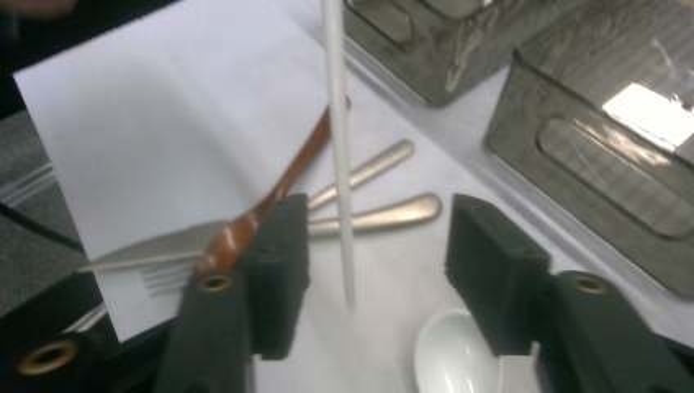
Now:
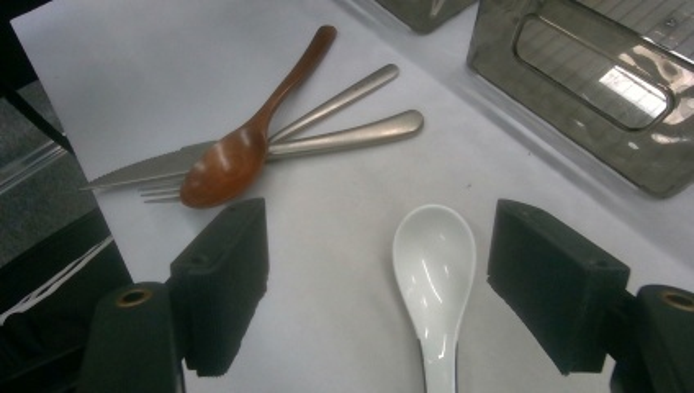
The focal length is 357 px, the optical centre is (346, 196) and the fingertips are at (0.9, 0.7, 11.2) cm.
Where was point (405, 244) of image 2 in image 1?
[427, 349]
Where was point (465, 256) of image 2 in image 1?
[493, 375]
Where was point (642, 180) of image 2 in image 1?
[669, 282]
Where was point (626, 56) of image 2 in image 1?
[640, 159]
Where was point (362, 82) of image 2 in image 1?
[377, 159]
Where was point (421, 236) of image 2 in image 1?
[444, 341]
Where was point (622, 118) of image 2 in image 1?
[640, 214]
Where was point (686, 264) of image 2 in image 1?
out of view
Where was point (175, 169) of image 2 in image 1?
[184, 250]
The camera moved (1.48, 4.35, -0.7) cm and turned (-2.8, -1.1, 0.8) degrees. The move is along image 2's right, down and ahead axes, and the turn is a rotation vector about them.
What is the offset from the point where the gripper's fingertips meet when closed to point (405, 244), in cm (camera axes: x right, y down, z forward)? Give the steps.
In image 1: (427, 349)
Lens distortion: small
With the camera's turn undone = (427, 349) rotated by (2.8, 1.1, -0.8) degrees = (435, 328)
Shift in y = 328 - 244 = 84 px
Pixels from centre = 328 - 196 = 132 px
Depth = (focal length * move down - pixels from centre * move ahead) / shift = (357 * 4.35 - 132 * (-0.7)) / 84 = (1552.95 - (-92.4)) / 84 = 1645.35 / 84 = 19.6 cm
Right of the camera = (x - centre x) * depth / focal length = (405 - 346) * 19.6 / 357 = 3.2 cm
Down from the camera = (y - centre y) * depth / focal length = (244 - 196) * 19.6 / 357 = 2.6 cm
Offset = (right, down, depth) - fingertips = (3.2, 2.6, 19.6) - (0.9, 0.7, 11.2) = (2.3, 1.9, 8.4) cm
Between the fingers? no
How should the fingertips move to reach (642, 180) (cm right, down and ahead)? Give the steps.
In image 1: (669, 282)
Lens distortion: small
With the camera's turn undone = (669, 282) rotated by (2.8, 1.1, -0.8) degrees = (679, 261)
Shift in y = 261 - 180 = 81 px
Pixels from centre = 261 - 196 = 65 px
Depth = (focal length * move down - pixels from centre * move ahead) / shift = (357 * 4.35 - 65 * (-0.7)) / 81 = (1552.95 - (-45.5)) / 81 = 1598.45 / 81 = 19.7 cm
Right of the camera ≈ 16.5 cm
Down from the camera ≈ -0.9 cm
Offset = (right, down, depth) - fingertips = (16.5, -0.9, 19.7) - (0.9, 0.7, 11.2) = (15.6, -1.6, 8.5) cm
Between the fingers? no
